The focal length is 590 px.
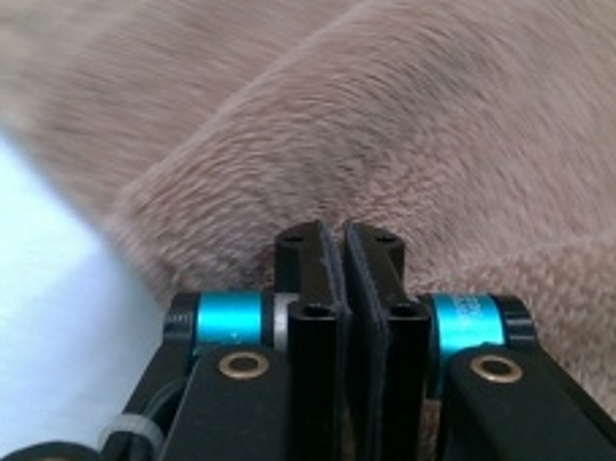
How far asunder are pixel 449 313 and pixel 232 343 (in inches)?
1.19

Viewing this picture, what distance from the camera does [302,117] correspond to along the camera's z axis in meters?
0.12

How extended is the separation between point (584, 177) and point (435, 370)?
66mm

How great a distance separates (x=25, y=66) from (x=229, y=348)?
0.11 meters

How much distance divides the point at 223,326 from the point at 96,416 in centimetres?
4.7

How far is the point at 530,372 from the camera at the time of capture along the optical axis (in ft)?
0.23

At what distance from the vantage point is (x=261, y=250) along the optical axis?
0.363 ft

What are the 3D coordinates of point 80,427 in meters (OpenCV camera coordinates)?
(-0.044, 0.038, 0.110)

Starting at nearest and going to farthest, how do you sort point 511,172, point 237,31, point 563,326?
1. point 563,326
2. point 511,172
3. point 237,31

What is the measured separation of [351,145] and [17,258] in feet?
0.25

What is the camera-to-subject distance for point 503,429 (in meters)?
0.06

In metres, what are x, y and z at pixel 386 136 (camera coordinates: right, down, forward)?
(0.016, -0.019, 0.124)

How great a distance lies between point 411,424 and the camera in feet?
0.27

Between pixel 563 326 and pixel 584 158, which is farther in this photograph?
pixel 584 158

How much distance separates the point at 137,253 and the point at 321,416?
4.9 cm

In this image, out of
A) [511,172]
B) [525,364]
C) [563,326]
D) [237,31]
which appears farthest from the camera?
[237,31]

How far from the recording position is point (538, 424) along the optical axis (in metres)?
0.06

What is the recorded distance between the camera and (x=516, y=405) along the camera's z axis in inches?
2.58

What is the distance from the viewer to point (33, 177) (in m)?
0.13

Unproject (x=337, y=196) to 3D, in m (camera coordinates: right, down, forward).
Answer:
(0.006, -0.007, 0.118)

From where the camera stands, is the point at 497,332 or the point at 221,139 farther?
the point at 221,139

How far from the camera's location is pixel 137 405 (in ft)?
0.23

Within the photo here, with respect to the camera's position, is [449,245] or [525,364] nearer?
[525,364]
